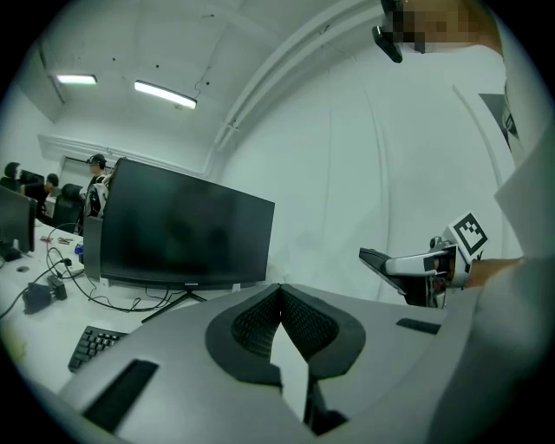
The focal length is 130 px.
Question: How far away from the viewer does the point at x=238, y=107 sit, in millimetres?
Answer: It's roughly 1560 millimetres from the lens.

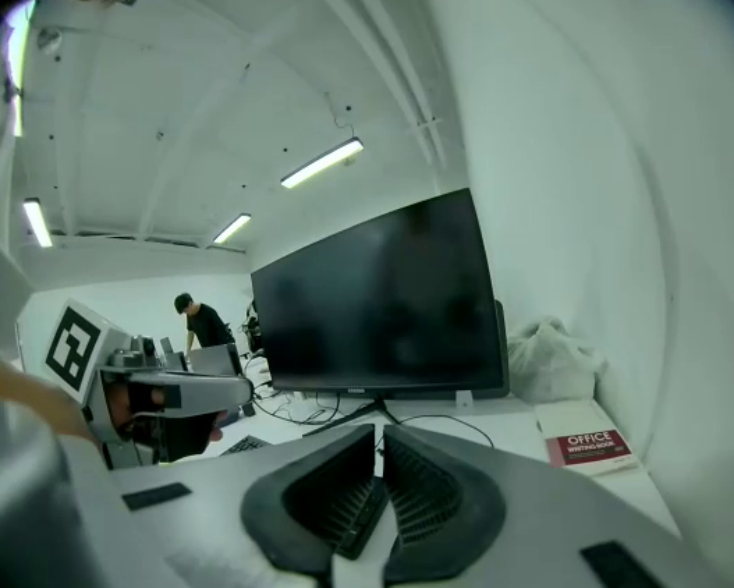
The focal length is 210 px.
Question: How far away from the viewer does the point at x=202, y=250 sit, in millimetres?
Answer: It's roughly 4173 millimetres from the lens.

